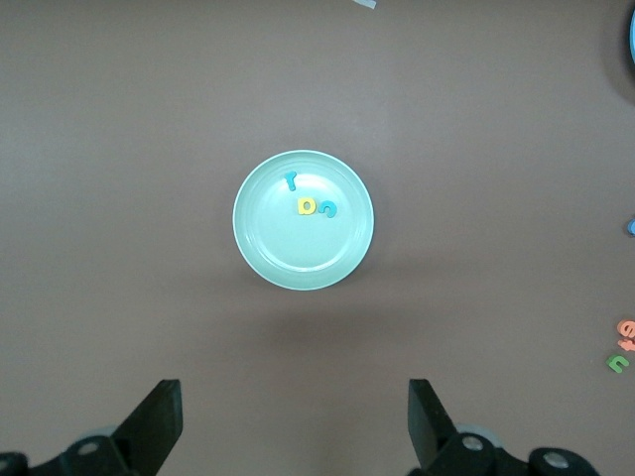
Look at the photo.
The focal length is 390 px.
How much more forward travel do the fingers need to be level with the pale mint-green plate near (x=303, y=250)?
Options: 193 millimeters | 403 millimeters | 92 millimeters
403 millimeters
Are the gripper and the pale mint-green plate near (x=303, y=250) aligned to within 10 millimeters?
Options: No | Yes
No
